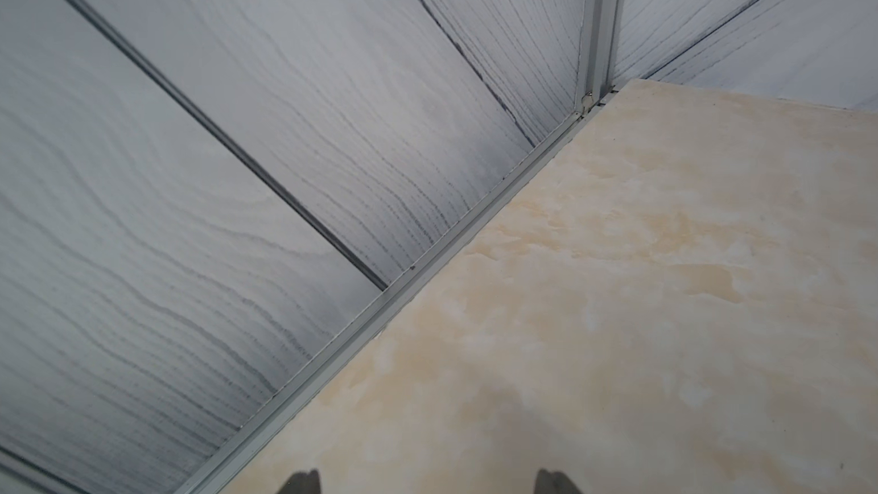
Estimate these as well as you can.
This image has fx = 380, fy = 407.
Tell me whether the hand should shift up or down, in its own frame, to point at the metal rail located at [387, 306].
down
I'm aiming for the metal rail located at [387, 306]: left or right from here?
left
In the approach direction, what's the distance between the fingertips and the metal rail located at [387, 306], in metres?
0.178 metres
